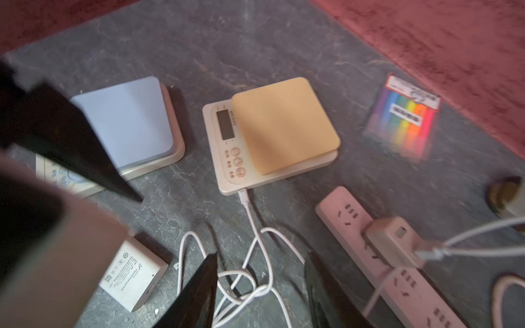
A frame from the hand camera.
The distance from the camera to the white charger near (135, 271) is 19 cm.
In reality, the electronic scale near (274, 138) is 17 cm wide.
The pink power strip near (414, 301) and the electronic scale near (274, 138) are 23 cm apart.
